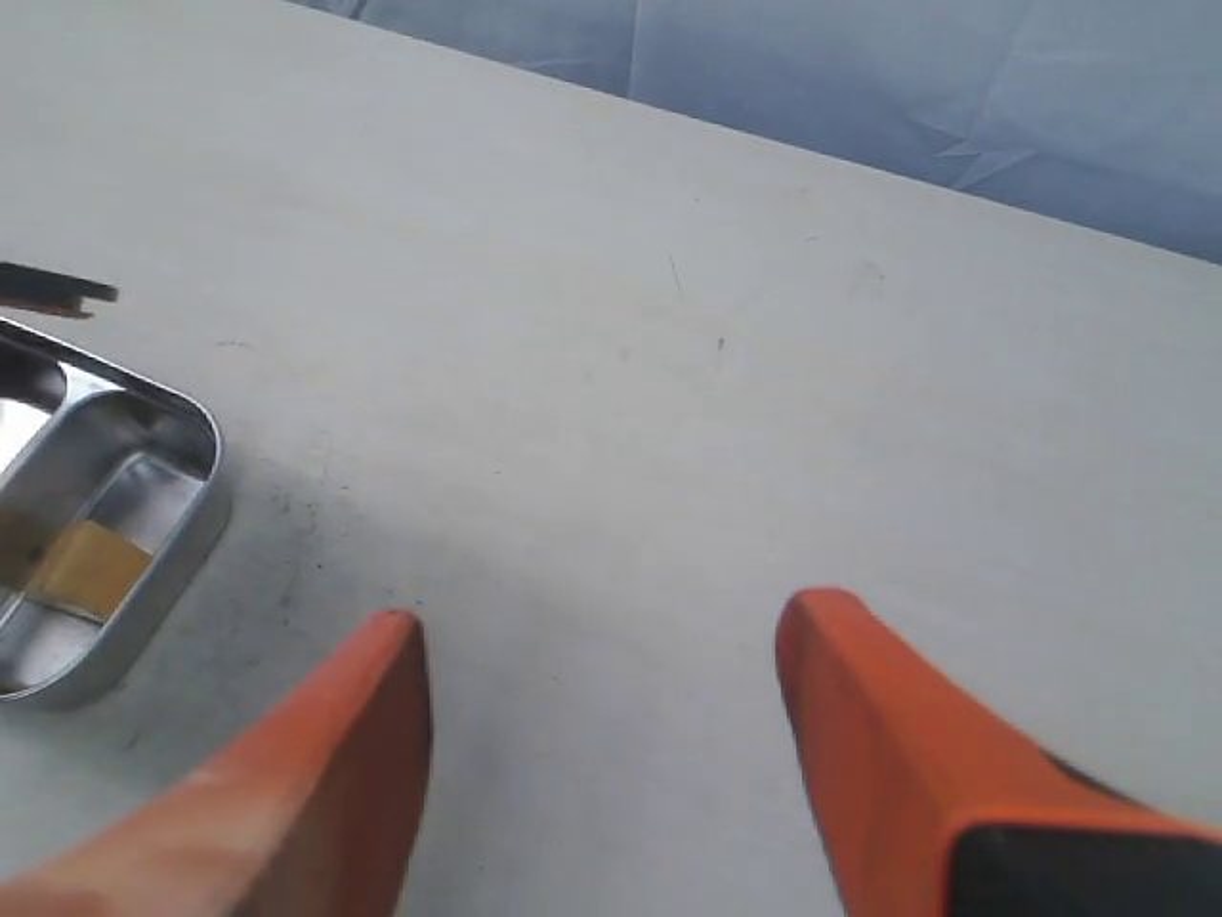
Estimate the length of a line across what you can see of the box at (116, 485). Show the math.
True size ≈ 14.3 cm
Endpoints: (116, 367), (116, 684)
Apparent size = 684 − 367 = 317 px
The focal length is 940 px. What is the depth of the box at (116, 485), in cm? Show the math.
Depth = focal length × true size ÷ apparent size = 940 × 14.3 ÷ 317 = 42.4 cm
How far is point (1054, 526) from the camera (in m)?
0.51
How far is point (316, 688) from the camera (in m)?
0.10
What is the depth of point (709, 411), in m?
0.53
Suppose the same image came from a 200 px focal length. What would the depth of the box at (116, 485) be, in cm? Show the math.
Depth = focal length × true size ÷ apparent size = 200 × 14.3 ÷ 317 = 9.0 cm
